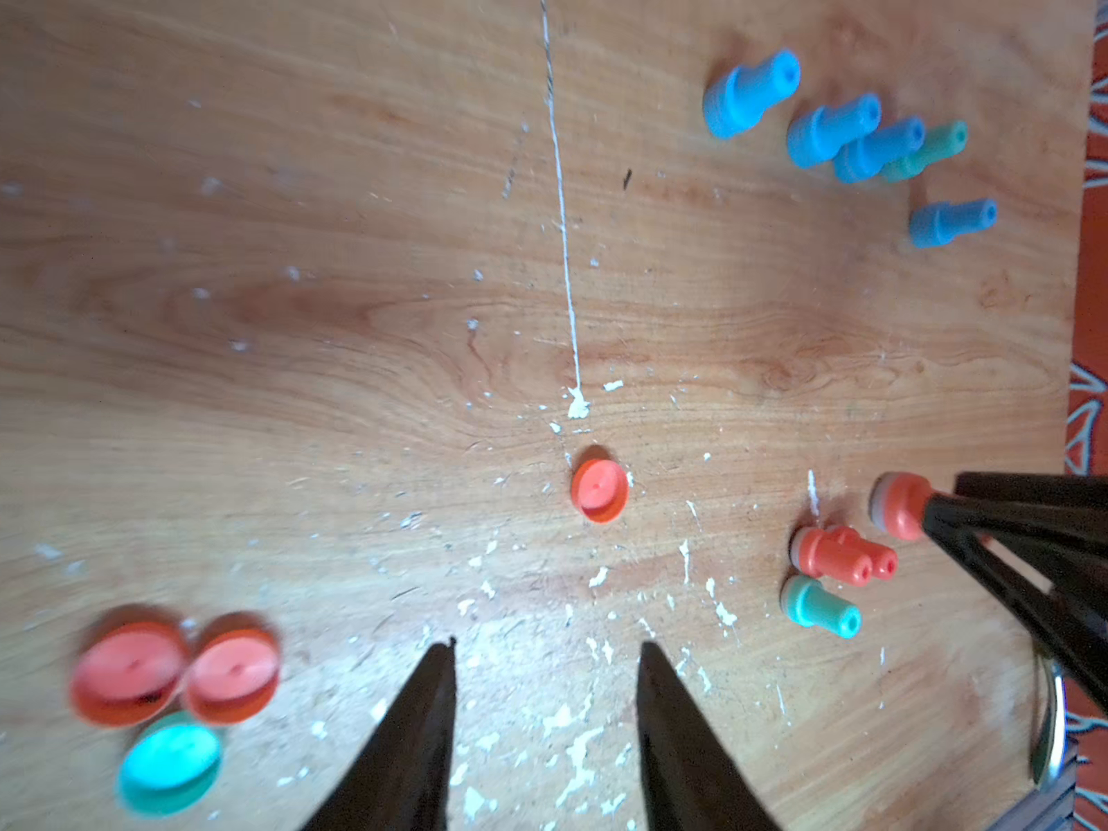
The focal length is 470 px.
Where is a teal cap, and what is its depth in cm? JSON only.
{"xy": [170, 762], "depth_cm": 14.6}
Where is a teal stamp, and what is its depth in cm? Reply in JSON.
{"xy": [817, 606], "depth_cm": 26.1}
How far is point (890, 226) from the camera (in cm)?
31.4
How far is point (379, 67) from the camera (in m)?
0.168
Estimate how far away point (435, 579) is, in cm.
18.5
